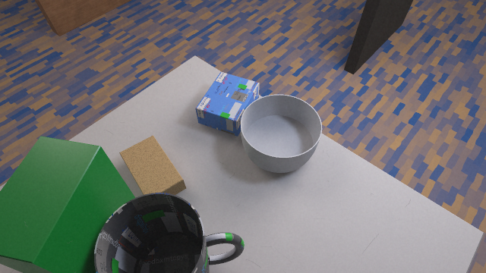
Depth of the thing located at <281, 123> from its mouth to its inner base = 42 millimeters
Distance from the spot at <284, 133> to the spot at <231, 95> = 100 millimeters
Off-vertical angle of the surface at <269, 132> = 90 deg
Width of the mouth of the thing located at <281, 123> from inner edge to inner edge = 110 millimeters
